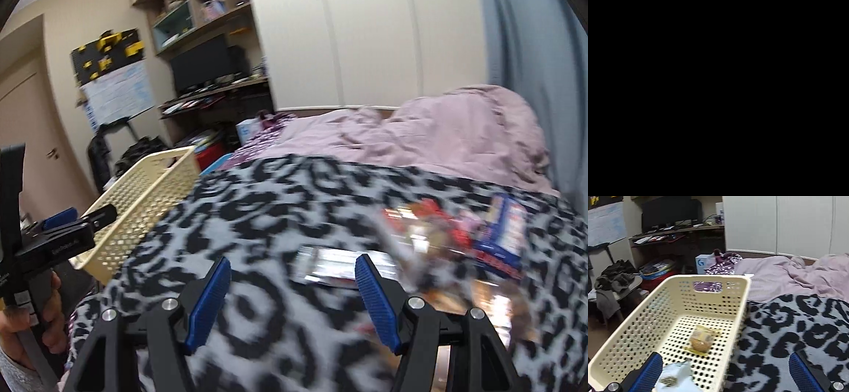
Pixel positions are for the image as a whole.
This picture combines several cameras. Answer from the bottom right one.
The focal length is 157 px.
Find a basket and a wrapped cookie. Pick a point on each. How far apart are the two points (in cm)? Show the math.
Basket: pixel (685, 346), depth: about 31.3 cm
Wrapped cookie: pixel (702, 341), depth: about 28.8 cm
Difference across the image: about 4.2 cm
Depth difference = 31.3 - 28.8 = 2.5 cm
Total distance = sqrt(difference across the image^2 + depth difference^2) = sqrt(4.2^2 + 2.5^2) = 4.9 cm
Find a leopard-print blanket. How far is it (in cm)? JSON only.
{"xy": [790, 346], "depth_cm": 22.1}
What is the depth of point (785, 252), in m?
1.163
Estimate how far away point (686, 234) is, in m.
1.491
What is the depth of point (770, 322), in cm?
25.9
